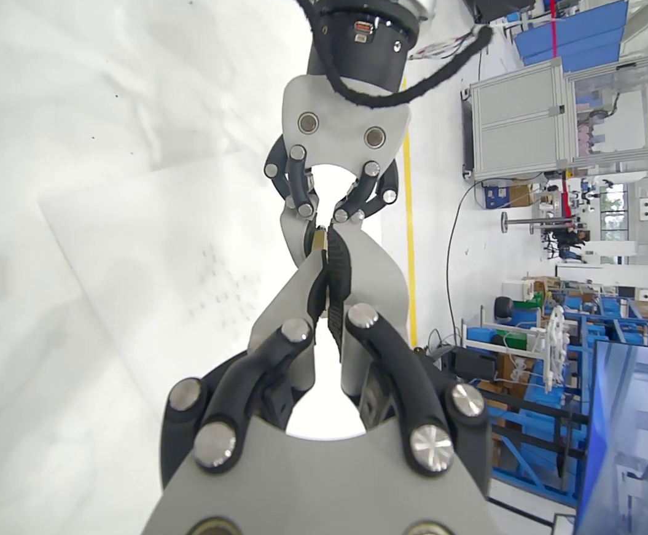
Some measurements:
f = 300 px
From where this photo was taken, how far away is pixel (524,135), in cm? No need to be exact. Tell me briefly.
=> The range from the camera to pixel (524,135) is 263 centimetres.
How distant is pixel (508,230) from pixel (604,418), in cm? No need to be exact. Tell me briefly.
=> Taking depth into account, pixel (604,418) and pixel (508,230) are 344 centimetres apart.
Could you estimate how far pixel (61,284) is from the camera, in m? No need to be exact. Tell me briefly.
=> The camera sees pixel (61,284) at a depth of 0.22 metres.
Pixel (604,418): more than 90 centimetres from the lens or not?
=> Yes
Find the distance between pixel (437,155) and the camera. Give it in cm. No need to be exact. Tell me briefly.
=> The distance between the lens and pixel (437,155) is 253 centimetres.
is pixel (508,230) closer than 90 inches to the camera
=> No
